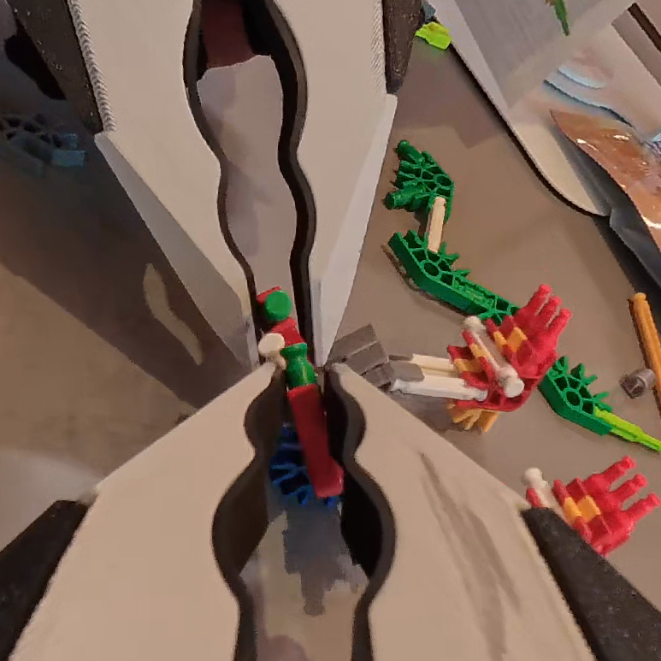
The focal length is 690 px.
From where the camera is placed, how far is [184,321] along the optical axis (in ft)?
0.688

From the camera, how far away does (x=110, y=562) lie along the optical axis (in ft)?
0.267

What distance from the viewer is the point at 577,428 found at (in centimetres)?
25.4

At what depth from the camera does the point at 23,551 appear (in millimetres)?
83

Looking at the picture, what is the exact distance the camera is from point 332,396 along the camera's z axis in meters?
0.132

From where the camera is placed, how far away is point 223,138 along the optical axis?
269 mm
